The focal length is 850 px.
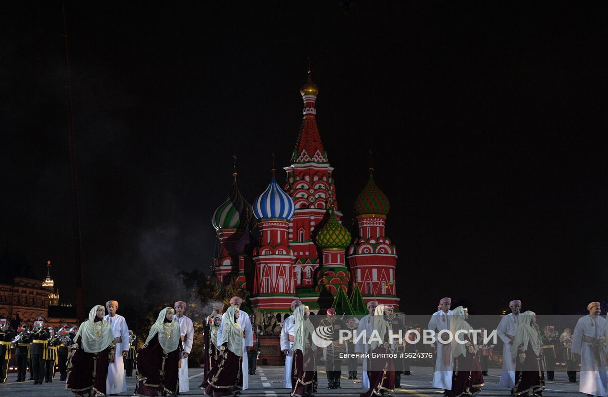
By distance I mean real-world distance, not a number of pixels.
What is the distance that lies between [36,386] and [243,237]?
50.1 metres

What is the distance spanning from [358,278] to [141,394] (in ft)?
170

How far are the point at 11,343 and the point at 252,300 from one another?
41.1m

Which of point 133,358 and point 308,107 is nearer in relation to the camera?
point 133,358

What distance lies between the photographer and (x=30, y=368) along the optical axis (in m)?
24.0

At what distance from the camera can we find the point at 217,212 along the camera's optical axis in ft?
245

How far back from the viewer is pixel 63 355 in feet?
77.2

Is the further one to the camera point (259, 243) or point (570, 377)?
point (259, 243)

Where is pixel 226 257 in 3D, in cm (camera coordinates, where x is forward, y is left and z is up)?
(7160, 658, -503)

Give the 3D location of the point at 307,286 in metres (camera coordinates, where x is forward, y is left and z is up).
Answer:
(67.03, -0.28, -6.98)

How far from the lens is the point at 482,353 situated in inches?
1263

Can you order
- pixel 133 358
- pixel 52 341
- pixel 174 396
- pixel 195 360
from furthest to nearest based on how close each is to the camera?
pixel 195 360 → pixel 133 358 → pixel 52 341 → pixel 174 396

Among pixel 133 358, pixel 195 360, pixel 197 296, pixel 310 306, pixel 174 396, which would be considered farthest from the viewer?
pixel 310 306

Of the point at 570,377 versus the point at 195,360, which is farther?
the point at 195,360

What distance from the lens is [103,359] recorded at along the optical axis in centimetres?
1486

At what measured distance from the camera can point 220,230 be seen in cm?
7379

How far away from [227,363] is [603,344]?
22.4 feet

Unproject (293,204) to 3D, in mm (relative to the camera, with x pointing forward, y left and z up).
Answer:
(65685, 836, -485)

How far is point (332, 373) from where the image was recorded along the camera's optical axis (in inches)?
741

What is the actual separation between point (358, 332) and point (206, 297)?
38147mm

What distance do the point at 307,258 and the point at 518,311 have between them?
51970 mm

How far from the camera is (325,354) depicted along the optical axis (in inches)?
773

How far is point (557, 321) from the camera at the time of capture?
35.9m
